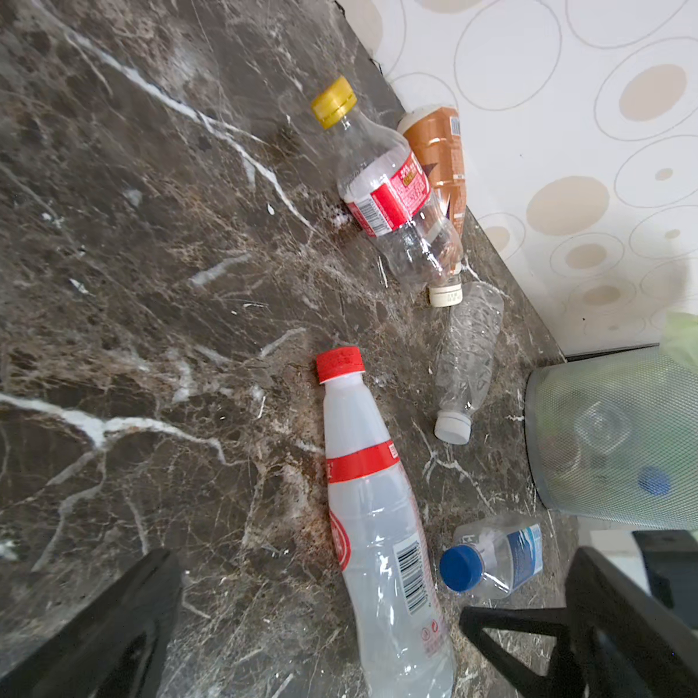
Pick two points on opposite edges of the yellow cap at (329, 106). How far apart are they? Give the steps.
True span ~ 2.9 cm
Endpoints: (317, 118), (351, 88)
Span in the image = sqrt((351 - 317)**2 + (118 - 88)**2) = 45 px
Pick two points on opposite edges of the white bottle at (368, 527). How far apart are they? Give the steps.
True span ~ 5.3 cm
Endpoints: (333, 536), (419, 516)
Span in the image = sqrt((419 - 333)**2 + (536 - 516)**2) = 88 px
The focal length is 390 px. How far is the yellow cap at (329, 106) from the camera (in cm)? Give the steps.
Distance from the camera = focal length * true span / span in the image = 390 * 2.9 / 45 = 25.1 cm
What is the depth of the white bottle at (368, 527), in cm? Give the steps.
Distance from the camera = focal length * true span / span in the image = 390 * 5.3 / 88 = 23.5 cm
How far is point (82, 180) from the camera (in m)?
0.173
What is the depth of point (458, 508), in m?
0.388
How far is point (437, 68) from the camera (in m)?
0.420
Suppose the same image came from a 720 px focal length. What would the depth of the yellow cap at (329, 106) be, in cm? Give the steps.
Distance from the camera = focal length * true span / span in the image = 720 * 2.9 / 45 = 46.4 cm
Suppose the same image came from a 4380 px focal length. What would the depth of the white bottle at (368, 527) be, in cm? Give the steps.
Distance from the camera = focal length * true span / span in the image = 4380 * 5.3 / 88 = 263.8 cm
